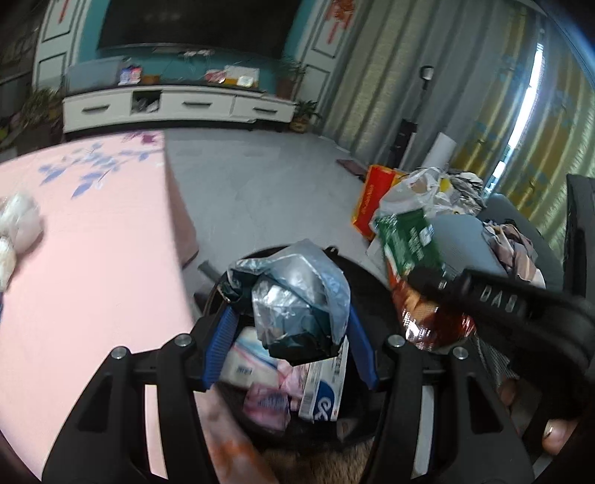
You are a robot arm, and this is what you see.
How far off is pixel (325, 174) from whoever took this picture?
Roughly 1.630 m.
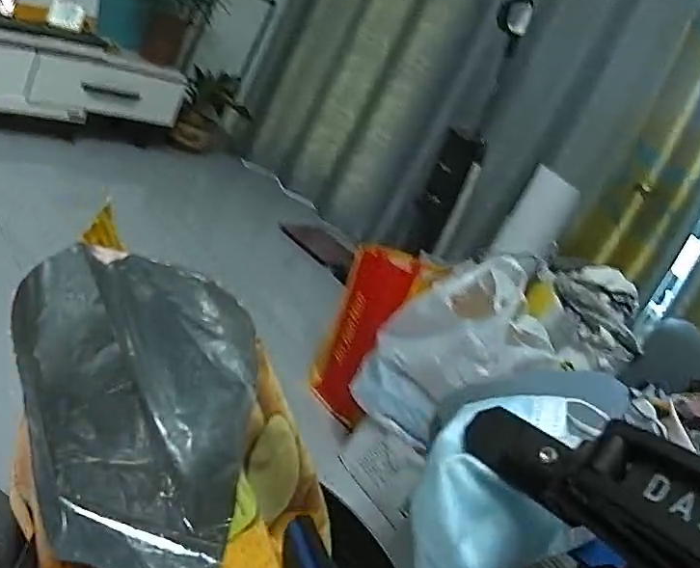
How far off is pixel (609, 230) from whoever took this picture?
Roughly 1.750 m.
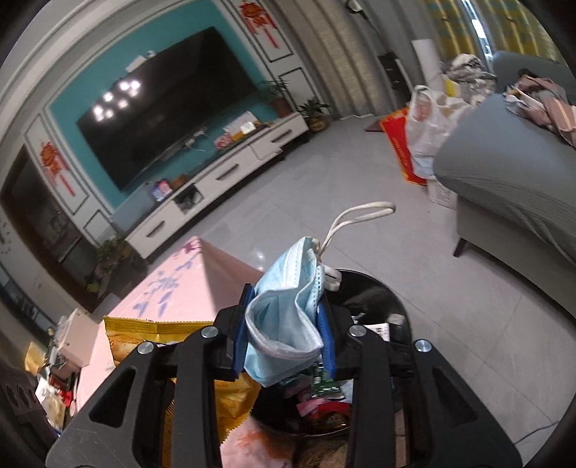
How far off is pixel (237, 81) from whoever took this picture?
Roughly 1.816 m.
